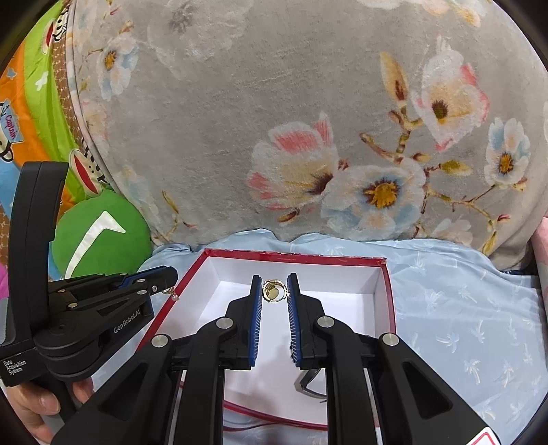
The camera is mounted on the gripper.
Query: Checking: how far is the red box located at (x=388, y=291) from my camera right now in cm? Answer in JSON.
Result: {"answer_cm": 26.0}
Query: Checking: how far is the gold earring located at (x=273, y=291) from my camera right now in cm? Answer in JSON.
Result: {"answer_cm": 12.9}
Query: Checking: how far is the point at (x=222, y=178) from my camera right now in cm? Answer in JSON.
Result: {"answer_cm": 41.4}
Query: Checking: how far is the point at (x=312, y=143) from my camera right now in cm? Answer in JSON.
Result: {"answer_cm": 32.6}
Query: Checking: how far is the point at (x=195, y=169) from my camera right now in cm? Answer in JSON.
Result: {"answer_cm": 40.7}
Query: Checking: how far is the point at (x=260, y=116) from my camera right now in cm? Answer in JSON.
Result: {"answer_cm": 30.7}
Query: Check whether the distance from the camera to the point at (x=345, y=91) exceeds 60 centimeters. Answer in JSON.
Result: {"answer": false}
